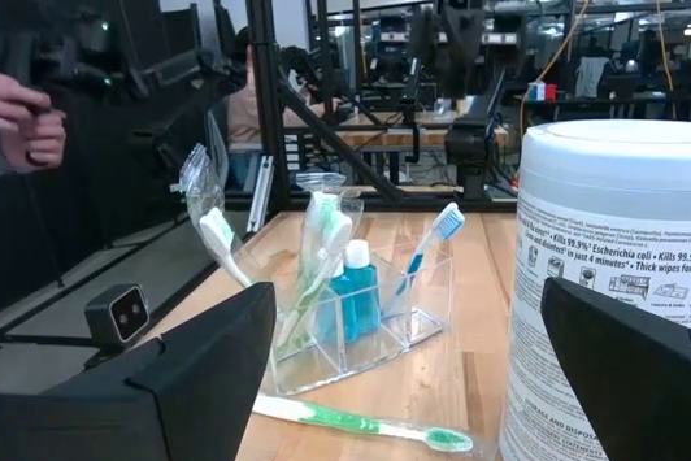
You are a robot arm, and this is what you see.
- In a coordinate system for this image where y increases upward, would the green toothbrush @ [446, 440] get a higher y value than the blue-bristled toothbrush @ [448, 222]?
A: no
B: yes
- A
- In a copy of this image mirrored left-to-right, is the green toothbrush @ [446, 440] to the right or left of the printed label @ [668, 265]?
A: right
B: left
- A
- Could a small rightward step, from the camera's view, help line the gripper up with the printed label @ [668, 265]?
A: yes
B: no
- A
